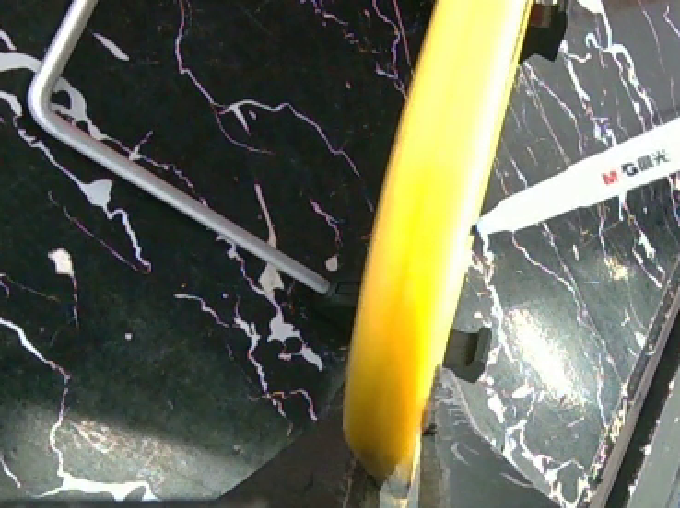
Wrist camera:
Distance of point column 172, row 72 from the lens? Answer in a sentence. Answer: The image puts point column 172, row 72 at a depth of 21.3 cm.
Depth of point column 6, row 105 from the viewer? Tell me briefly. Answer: The depth of point column 6, row 105 is 18.3 cm.
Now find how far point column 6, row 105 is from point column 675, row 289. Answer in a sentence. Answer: As the crow flies, point column 675, row 289 to point column 6, row 105 is 39.5 cm.
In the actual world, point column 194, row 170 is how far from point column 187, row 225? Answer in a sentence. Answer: The vector from point column 194, row 170 to point column 187, row 225 has a length of 1.6 cm.
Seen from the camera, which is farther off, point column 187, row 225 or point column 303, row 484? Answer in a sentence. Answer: From the camera's viewpoint, the farther of point column 187, row 225 and point column 303, row 484 is point column 187, row 225.
